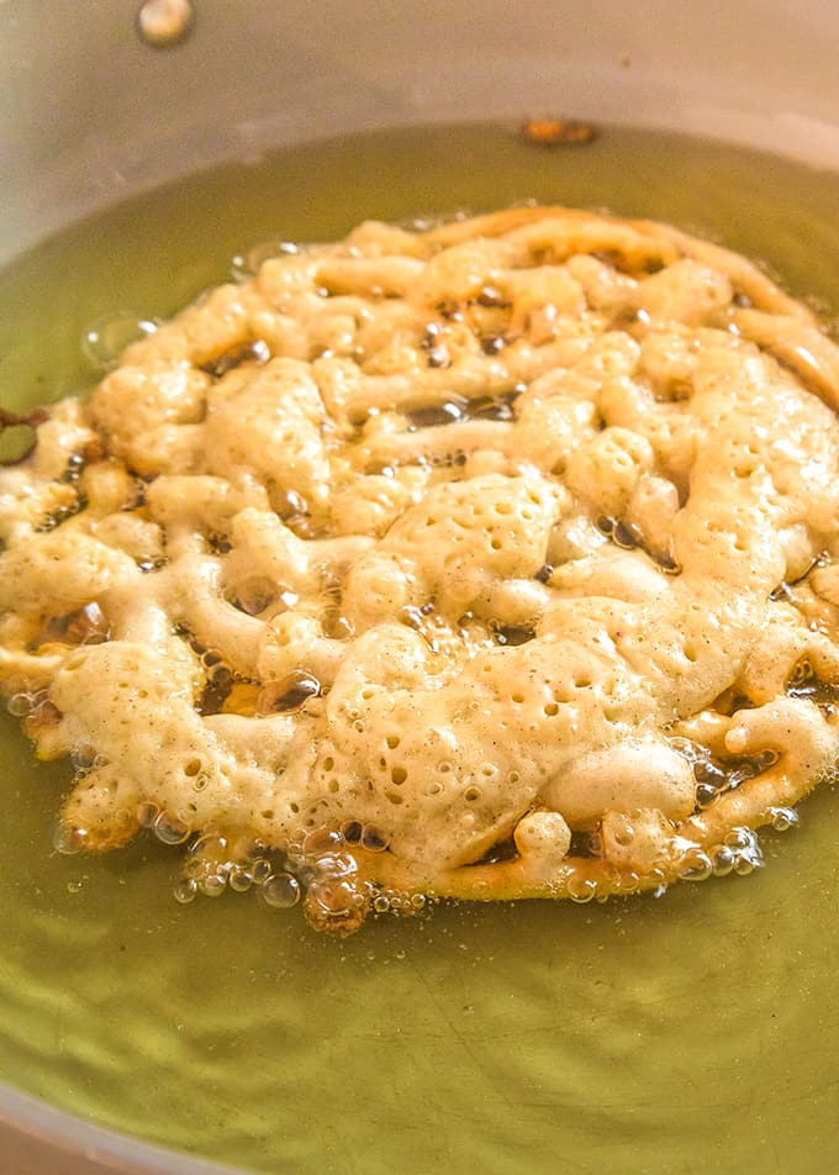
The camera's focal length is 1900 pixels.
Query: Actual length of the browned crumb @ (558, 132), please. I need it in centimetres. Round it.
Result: 2 cm
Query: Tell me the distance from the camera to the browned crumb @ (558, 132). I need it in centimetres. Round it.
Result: 43 cm
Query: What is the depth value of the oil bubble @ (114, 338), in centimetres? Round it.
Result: 39 cm
